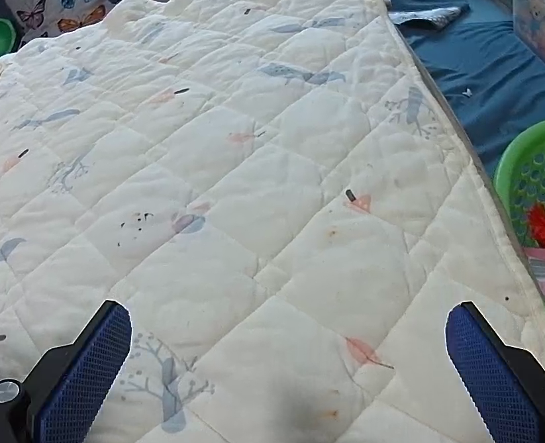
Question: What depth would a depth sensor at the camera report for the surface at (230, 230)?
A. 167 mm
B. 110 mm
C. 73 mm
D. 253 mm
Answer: D

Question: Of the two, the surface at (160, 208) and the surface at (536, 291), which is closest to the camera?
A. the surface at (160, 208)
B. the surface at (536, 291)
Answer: B

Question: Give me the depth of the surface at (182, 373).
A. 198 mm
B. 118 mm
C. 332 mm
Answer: A

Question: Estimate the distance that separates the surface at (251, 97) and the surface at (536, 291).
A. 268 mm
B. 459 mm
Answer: A

